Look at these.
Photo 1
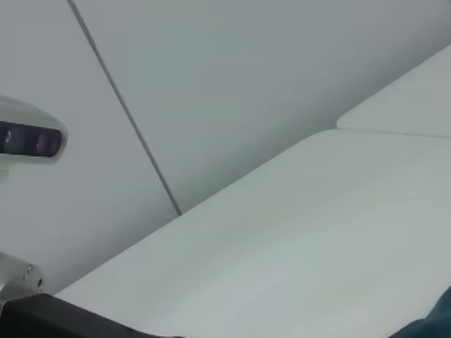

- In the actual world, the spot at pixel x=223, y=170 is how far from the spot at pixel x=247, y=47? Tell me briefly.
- The distance is about 13 centimetres.
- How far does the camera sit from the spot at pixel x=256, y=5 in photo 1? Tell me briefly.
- 92 centimetres.
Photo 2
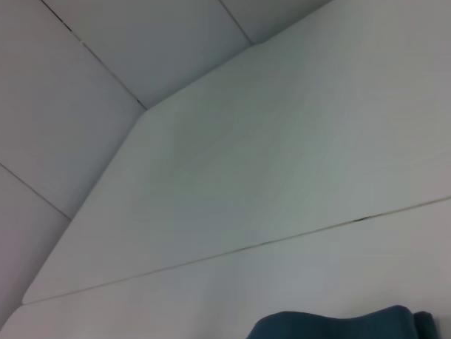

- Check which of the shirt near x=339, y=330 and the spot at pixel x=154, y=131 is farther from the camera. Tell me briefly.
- The spot at pixel x=154, y=131 is more distant.
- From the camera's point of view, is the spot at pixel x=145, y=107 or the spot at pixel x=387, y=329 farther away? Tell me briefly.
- I think the spot at pixel x=145, y=107.
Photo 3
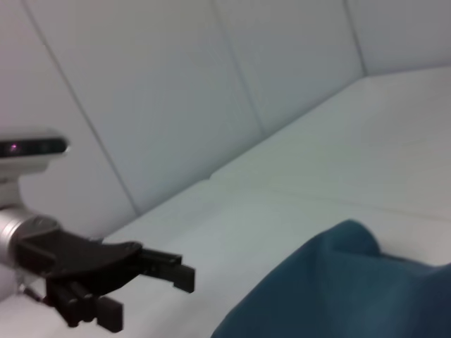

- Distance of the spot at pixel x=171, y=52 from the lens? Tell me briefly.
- I'd say 95 centimetres.
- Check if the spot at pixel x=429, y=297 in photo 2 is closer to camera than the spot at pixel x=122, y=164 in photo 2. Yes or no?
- yes
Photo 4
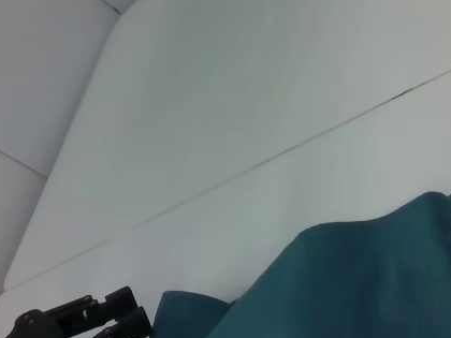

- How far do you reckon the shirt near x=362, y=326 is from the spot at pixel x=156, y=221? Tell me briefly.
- The distance is about 37 centimetres.
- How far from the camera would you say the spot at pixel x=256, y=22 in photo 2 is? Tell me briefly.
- Close to 94 centimetres.
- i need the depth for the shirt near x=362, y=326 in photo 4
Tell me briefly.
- Maybe 31 centimetres.
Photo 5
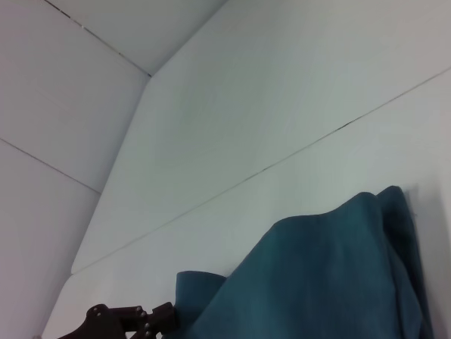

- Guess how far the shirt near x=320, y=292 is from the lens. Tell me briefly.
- It's roughly 30 centimetres from the lens.
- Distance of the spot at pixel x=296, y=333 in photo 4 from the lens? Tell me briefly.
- About 31 centimetres.
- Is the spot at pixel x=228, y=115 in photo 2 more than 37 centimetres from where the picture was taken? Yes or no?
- yes
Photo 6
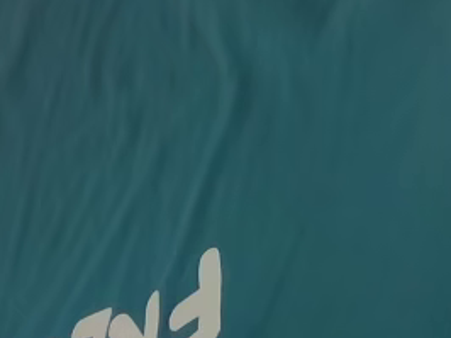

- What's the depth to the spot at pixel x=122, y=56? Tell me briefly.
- About 57 centimetres.
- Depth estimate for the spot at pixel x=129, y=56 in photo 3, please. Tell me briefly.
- Roughly 91 centimetres.
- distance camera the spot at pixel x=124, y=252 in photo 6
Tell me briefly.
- I'd estimate 46 centimetres.
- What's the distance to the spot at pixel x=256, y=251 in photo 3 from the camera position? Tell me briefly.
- It's about 61 centimetres away.
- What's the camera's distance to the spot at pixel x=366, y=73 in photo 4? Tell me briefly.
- Looks like 50 centimetres.
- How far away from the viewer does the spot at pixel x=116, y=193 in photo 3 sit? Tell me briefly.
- It's 95 centimetres away.
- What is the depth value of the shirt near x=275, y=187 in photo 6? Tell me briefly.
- 39 centimetres from the camera.
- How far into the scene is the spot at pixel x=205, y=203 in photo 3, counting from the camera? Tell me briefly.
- It's roughly 85 centimetres from the lens.
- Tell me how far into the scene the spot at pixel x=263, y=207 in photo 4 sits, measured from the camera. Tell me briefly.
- I'd say 51 centimetres.
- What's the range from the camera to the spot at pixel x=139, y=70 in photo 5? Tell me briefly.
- Maybe 124 centimetres.
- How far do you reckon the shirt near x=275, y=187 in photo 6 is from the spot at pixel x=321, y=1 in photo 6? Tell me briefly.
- The distance is about 9 centimetres.
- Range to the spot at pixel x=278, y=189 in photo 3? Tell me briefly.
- The depth is 77 centimetres.
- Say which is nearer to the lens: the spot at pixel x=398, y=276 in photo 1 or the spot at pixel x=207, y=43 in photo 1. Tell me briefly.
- The nearer one is the spot at pixel x=398, y=276 in photo 1.
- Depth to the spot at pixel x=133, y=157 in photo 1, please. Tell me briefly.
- About 90 centimetres.
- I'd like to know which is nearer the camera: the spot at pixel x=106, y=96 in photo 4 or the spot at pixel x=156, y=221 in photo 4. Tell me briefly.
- The spot at pixel x=156, y=221 in photo 4 is in front.
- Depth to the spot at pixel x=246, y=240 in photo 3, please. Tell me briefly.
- Maybe 65 centimetres.
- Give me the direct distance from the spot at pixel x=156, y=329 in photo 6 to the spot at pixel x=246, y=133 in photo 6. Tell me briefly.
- Close to 9 centimetres.
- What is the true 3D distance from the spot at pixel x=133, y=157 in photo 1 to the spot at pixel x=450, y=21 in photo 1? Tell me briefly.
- Looks like 39 centimetres.
